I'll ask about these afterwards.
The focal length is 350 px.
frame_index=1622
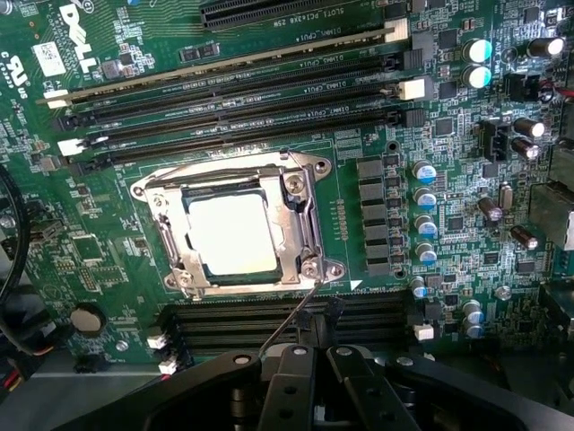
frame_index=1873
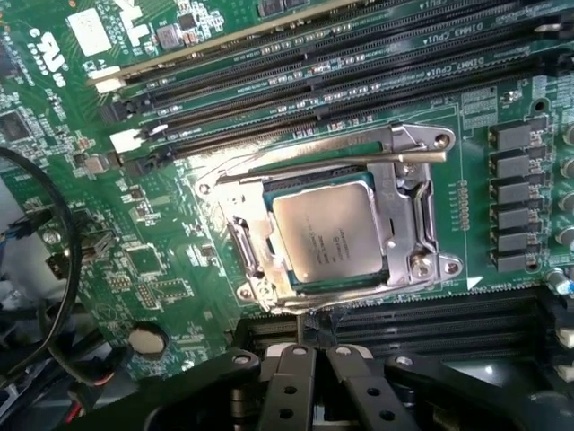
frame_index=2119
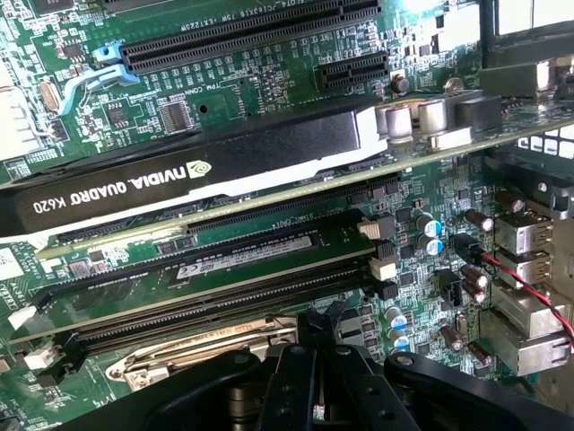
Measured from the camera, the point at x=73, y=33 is 12.0 centimetres away.
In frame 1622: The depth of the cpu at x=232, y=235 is 17.5 centimetres.
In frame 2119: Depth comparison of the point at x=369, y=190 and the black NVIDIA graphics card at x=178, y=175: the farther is the point at x=369, y=190.
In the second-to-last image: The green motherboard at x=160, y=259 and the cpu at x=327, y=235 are 8.4 centimetres apart.
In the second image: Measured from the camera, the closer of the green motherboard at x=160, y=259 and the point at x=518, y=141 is the point at x=518, y=141.
